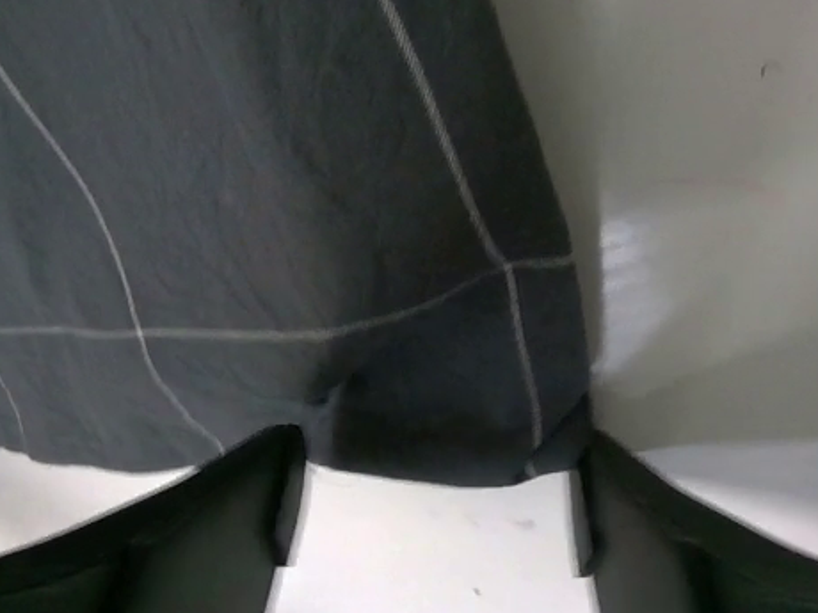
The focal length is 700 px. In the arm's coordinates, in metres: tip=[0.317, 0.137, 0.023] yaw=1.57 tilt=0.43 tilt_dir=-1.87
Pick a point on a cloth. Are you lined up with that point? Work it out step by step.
Cloth: pixel (230, 194)
Where the gripper would land: (434, 443)
Error right in the picture ≈ -0.039 m
Error up in the picture ≈ 0.051 m
Picture right, in the arm's axes = (cos(yaw), sin(yaw)) = (cos(1.57), sin(1.57)) = (0.001, 1.000)
Picture up, in the arm's axes = (-sin(yaw), cos(yaw)) = (-1.000, 0.001)
Move = error right × picture right + error up × picture up = -0.039 × (0.001, 1.000) + 0.051 × (-1.000, 0.001) = (-0.051, -0.039) m
Target = tip + move = (0.317, 0.137) + (-0.051, -0.039) = (0.266, 0.098) m
Length of the move = √((-0.051)² + (-0.039)²) = 0.064 m
Lined up (within 0.02 m)? 0.064 ≥ 0.02, so no
